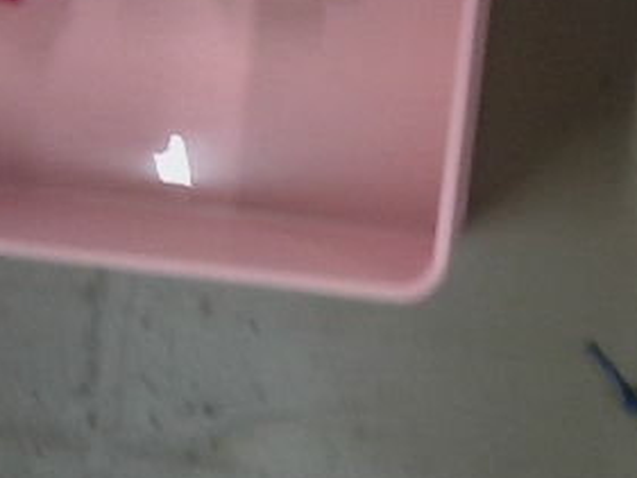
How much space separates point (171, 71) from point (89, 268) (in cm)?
9.0

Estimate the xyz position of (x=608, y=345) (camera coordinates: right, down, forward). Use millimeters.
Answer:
(114, 42, 406)

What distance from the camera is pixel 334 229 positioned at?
0.417 metres

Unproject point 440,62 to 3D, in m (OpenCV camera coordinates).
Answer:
(0.048, -0.070, 0.412)

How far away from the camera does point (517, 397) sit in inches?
16.44

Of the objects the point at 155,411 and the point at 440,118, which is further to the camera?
the point at 155,411

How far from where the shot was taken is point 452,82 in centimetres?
41.2

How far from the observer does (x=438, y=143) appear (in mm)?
416

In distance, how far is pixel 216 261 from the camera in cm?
33.8

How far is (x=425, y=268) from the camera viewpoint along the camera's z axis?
336mm

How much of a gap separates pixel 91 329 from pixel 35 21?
0.130 metres

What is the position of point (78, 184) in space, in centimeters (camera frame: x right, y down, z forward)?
(-9.9, -2.3, 45.7)

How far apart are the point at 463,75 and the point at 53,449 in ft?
0.853

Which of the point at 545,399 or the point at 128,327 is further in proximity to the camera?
the point at 128,327

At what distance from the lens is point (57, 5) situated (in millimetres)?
451

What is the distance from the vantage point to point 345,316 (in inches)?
17.03

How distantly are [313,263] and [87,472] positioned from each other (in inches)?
7.04

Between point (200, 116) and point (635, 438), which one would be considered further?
point (200, 116)

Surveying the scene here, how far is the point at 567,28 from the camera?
400mm

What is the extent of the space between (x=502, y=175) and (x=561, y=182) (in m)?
0.023

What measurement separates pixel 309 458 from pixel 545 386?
0.103m
